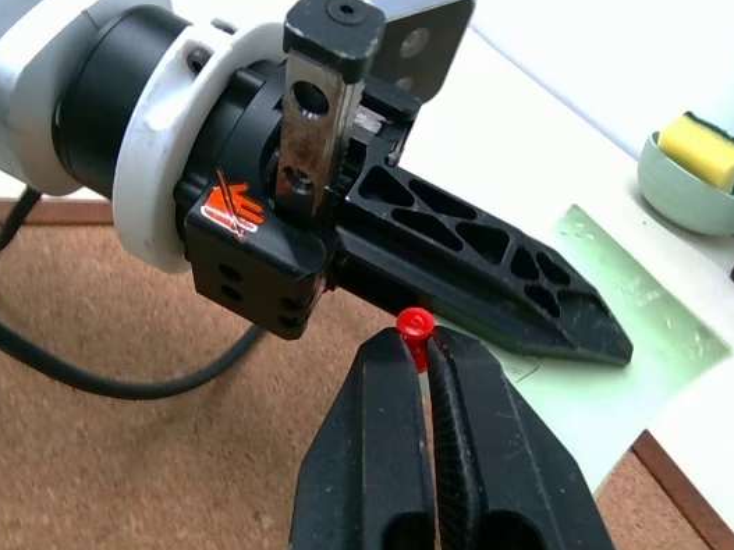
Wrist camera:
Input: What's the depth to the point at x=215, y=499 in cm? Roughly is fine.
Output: roughly 18 cm
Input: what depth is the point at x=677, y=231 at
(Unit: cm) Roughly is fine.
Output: roughly 52 cm
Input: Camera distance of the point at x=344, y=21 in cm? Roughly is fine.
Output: roughly 10 cm
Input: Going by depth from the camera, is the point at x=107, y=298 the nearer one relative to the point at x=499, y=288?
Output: nope
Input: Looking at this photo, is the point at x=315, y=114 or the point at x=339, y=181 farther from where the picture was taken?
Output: the point at x=339, y=181
